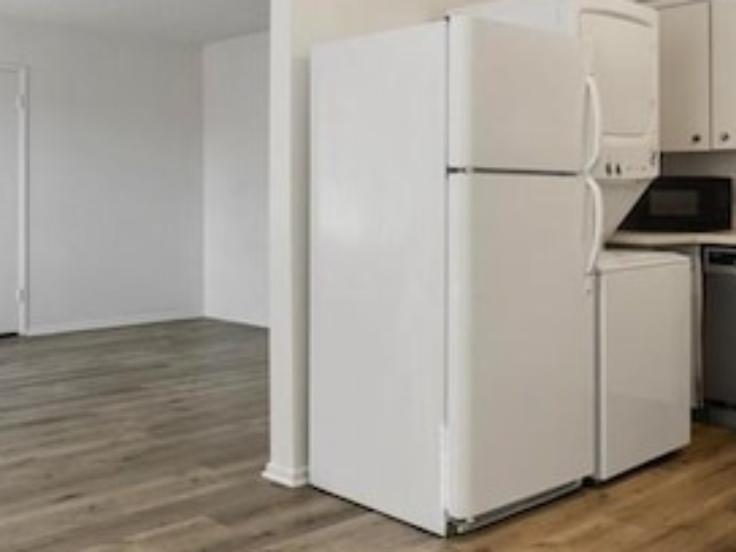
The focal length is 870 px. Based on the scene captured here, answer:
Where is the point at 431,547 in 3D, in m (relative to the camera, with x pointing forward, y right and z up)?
(2.83, 0.19, -0.83)

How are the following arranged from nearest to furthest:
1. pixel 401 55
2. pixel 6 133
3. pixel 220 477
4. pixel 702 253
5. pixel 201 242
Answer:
pixel 401 55
pixel 220 477
pixel 702 253
pixel 6 133
pixel 201 242

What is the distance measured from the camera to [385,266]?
300 cm

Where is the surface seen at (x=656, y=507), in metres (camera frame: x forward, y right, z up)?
(3.21, 1.01, -0.80)

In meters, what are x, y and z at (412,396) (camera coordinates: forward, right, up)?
(2.96, 0.14, -0.39)

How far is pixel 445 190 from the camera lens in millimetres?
2796

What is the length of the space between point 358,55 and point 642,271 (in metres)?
1.42

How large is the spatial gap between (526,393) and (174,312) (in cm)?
527

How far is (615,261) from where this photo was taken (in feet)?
11.5

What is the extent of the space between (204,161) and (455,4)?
4.47 meters

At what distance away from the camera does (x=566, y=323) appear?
3.18 meters

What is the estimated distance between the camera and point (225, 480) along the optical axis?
346cm

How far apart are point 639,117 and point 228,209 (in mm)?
4670

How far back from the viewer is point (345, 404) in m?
3.20

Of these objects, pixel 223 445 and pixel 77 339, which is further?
pixel 77 339

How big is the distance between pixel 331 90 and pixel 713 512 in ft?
6.53

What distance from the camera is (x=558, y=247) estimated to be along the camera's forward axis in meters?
3.12

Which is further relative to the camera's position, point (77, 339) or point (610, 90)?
point (77, 339)

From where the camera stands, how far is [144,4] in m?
6.09

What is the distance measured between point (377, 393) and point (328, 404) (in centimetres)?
27

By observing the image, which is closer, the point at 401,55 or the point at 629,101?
the point at 401,55

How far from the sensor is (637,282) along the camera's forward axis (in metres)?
3.46

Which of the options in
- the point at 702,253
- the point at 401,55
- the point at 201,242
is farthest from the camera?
the point at 201,242
